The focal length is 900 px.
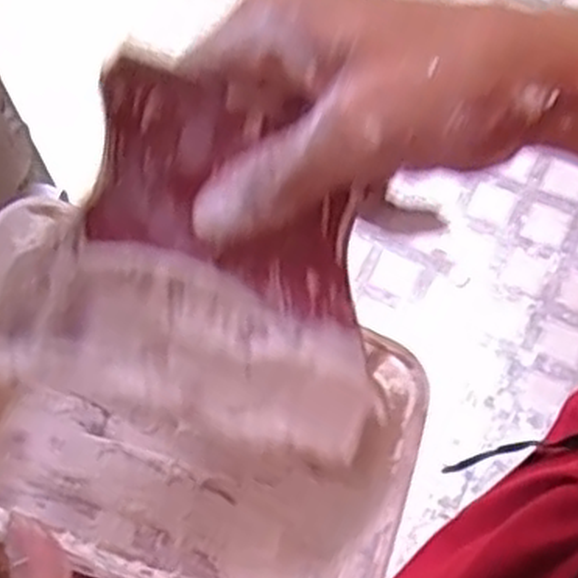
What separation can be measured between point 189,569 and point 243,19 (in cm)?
19.0

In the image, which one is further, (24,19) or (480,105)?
(24,19)

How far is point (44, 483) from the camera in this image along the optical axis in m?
0.317

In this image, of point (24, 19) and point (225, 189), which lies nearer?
point (225, 189)

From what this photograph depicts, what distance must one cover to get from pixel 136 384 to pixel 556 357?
4.531 feet

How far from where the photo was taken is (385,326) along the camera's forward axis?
62.22 inches

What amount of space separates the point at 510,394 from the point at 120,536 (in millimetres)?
1321

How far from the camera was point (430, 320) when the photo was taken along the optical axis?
5.204 feet

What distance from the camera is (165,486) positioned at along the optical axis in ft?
1.072

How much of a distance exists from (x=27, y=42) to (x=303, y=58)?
1.879 m

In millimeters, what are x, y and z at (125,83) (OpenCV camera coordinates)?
(-48, -61, 268)

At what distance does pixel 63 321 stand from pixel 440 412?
4.349 ft

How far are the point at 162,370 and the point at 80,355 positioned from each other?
2.7 cm

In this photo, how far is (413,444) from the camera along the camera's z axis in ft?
1.077

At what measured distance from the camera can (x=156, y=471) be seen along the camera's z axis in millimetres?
327

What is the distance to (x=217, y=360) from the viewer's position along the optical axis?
0.954ft

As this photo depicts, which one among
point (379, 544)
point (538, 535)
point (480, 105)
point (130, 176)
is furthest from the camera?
point (538, 535)

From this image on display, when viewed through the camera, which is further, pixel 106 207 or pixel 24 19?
pixel 24 19

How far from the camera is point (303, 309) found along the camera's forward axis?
29.7cm

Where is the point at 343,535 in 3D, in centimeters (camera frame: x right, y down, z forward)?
(2.0, 9.2, 33.4)

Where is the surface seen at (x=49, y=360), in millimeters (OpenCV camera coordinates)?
(-76, 23, 281)

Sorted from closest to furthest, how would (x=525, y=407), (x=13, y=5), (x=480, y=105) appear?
(x=480, y=105) → (x=525, y=407) → (x=13, y=5)

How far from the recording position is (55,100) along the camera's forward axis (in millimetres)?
2056
